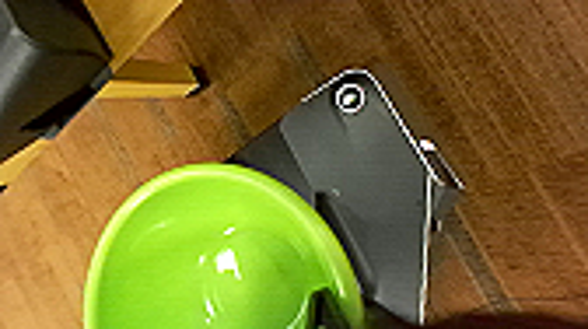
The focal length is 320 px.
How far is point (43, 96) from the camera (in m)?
0.27
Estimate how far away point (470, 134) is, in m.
0.78
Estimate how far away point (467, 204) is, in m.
0.81
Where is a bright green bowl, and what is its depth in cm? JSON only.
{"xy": [218, 253], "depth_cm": 16.1}
